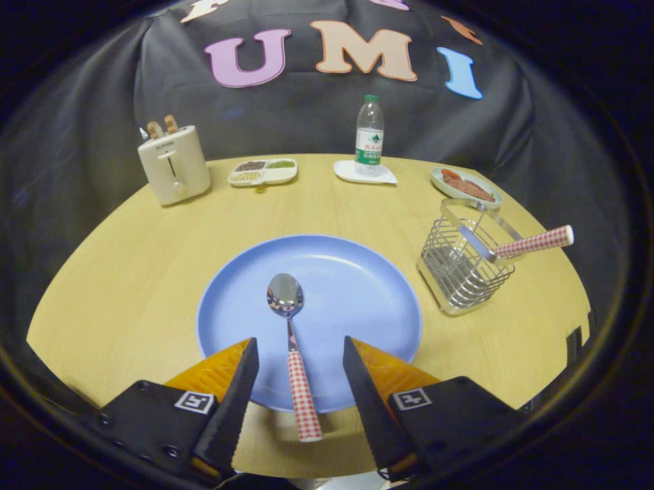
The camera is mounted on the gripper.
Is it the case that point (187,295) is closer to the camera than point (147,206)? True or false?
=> True
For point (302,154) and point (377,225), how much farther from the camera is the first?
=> 12.2in.
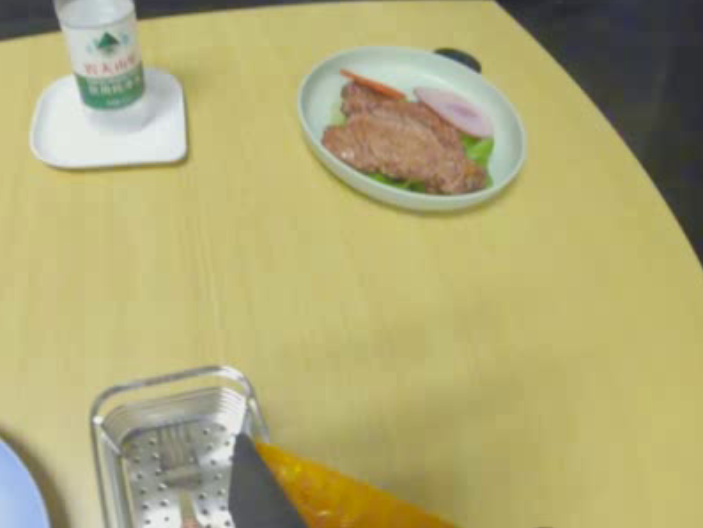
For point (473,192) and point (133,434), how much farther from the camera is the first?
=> 6.6in.
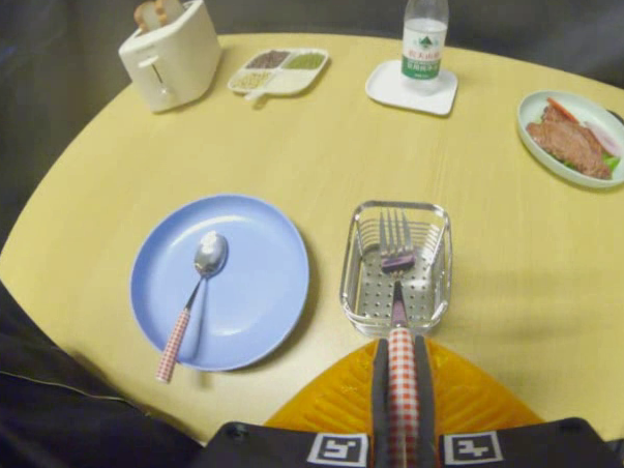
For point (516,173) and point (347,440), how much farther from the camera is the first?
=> 11.5in.
